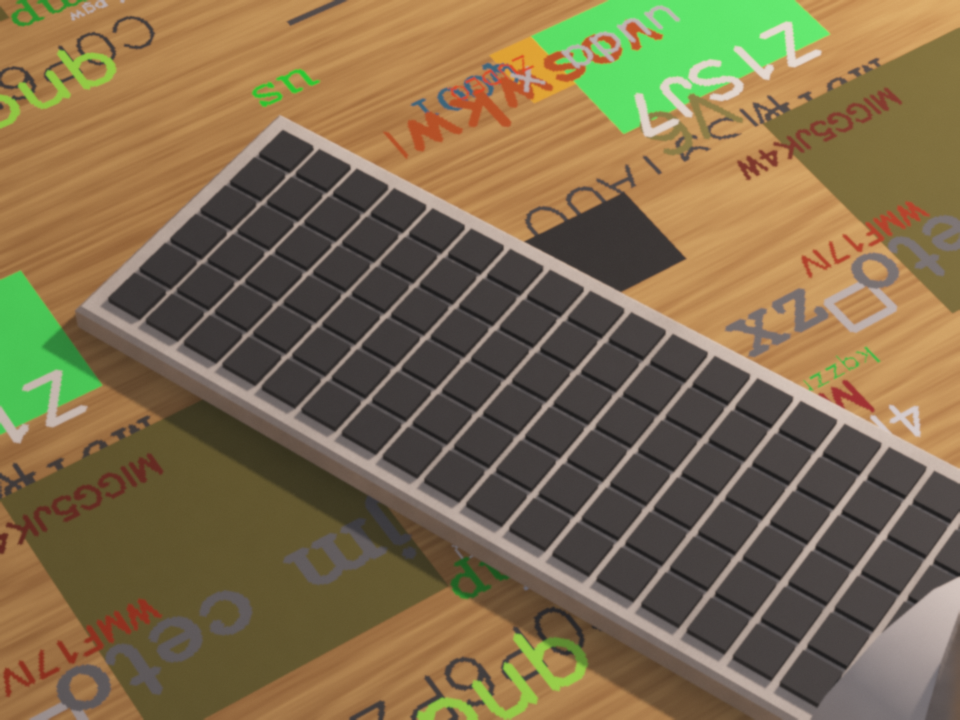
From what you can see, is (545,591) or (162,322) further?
(162,322)

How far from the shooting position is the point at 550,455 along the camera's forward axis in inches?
37.14

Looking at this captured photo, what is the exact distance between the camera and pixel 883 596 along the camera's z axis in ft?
2.953

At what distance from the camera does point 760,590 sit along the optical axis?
35.50 inches

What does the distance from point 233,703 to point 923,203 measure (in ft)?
1.178

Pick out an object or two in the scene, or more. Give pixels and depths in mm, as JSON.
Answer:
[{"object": "keyboard", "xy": [539, 420], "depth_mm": 950}]

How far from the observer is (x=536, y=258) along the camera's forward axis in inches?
39.54

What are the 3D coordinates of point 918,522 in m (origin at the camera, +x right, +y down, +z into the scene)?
(0.159, 0.059, 0.920)

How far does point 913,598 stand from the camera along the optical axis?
35.43 inches

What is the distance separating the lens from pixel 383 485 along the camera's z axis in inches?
36.86

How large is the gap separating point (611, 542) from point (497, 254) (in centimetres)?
14.5

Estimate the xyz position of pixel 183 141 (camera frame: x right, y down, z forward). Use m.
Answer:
(-0.124, -0.092, 1.064)

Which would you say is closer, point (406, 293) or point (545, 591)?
point (545, 591)

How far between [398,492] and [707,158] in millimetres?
221

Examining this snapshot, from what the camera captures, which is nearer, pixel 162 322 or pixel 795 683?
pixel 795 683

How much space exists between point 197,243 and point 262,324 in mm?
50

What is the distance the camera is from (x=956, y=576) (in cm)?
90.9

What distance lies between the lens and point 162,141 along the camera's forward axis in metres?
1.064
